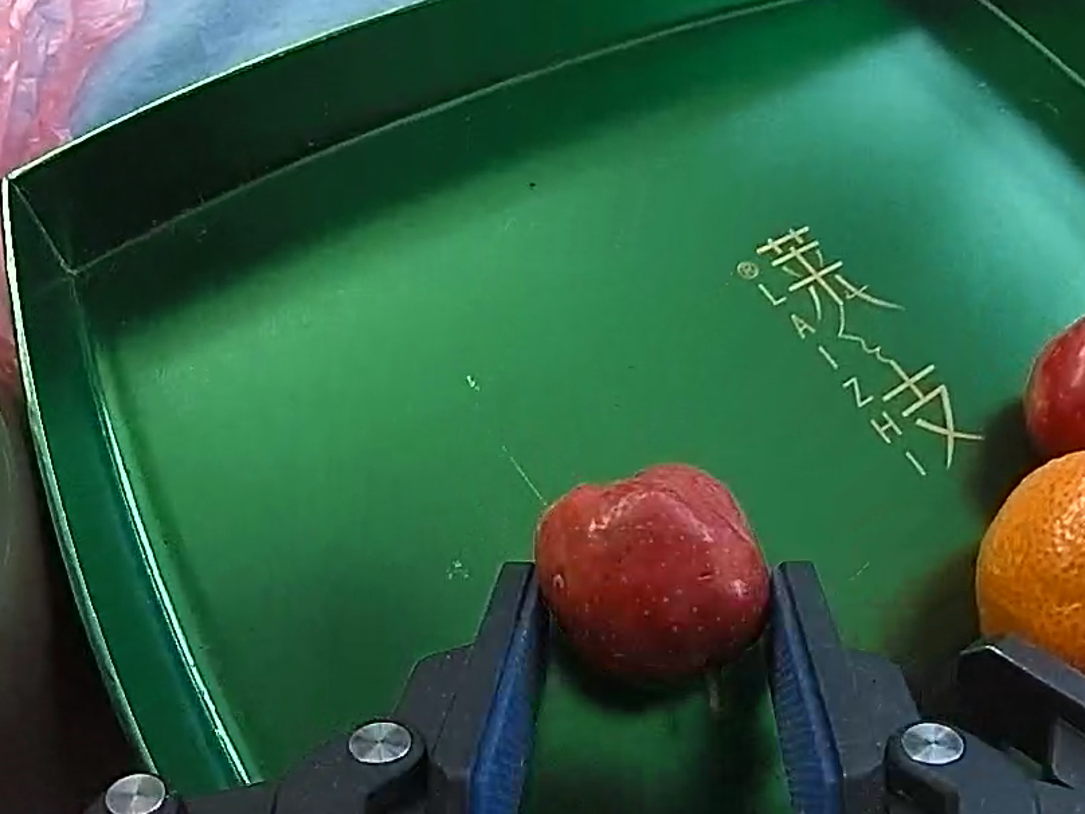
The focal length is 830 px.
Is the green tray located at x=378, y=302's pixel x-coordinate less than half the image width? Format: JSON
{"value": "yes"}

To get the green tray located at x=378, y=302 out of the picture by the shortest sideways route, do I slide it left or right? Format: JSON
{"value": "left"}

